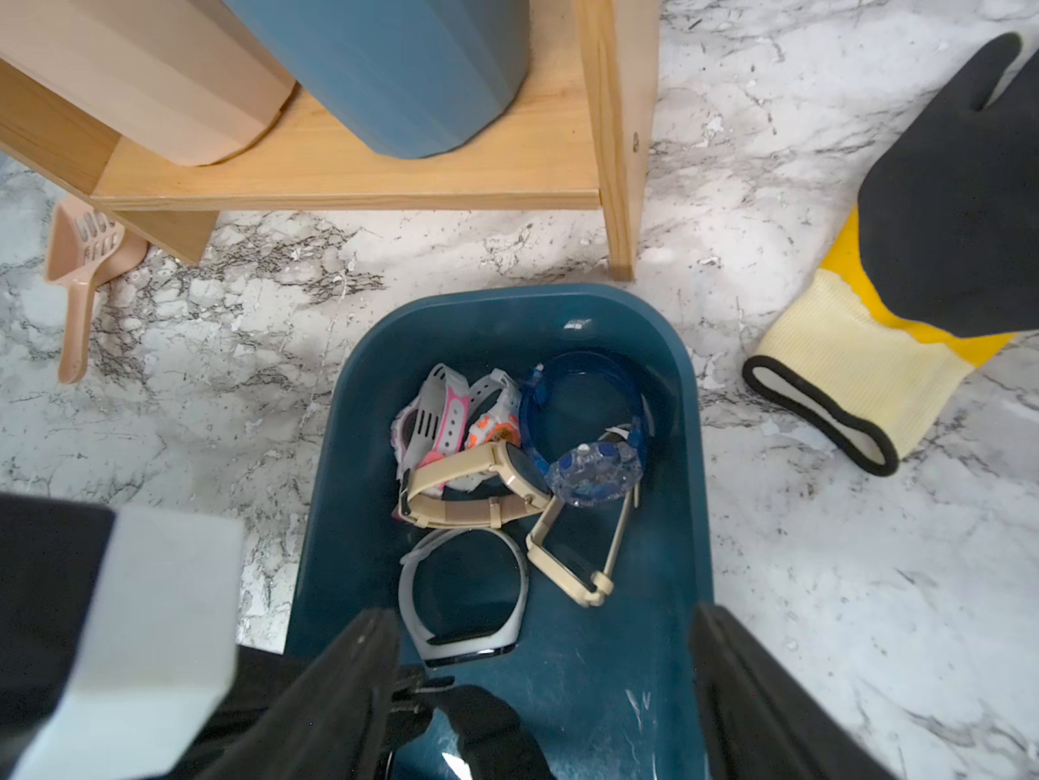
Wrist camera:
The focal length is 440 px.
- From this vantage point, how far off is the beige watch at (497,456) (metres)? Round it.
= 0.21
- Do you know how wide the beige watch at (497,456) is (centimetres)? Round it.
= 4
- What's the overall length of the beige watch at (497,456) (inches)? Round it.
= 3
